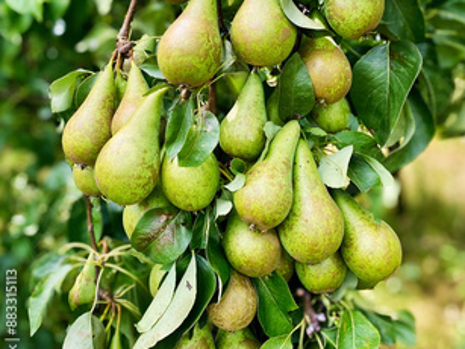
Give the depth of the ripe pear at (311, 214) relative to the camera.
about 70.3 centimeters
